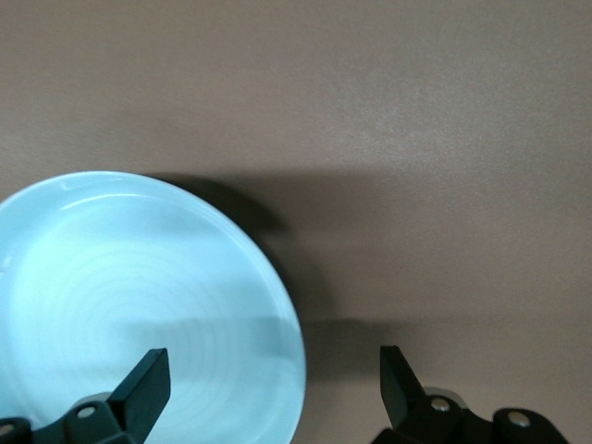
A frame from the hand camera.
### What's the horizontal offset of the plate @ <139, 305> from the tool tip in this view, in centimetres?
7.2 cm to the left

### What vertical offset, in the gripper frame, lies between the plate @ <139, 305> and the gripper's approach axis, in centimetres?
1.4 cm up

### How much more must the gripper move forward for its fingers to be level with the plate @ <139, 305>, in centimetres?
2.6 cm

